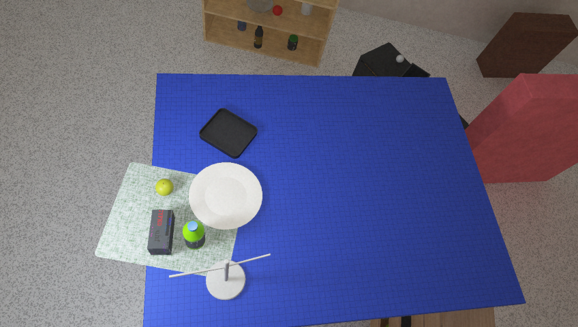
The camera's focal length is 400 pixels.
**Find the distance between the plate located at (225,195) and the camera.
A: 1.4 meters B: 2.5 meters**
A: 1.4 meters

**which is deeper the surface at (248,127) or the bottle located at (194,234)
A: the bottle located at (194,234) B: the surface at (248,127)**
B: the surface at (248,127)

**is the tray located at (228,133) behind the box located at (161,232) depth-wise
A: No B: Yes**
B: Yes

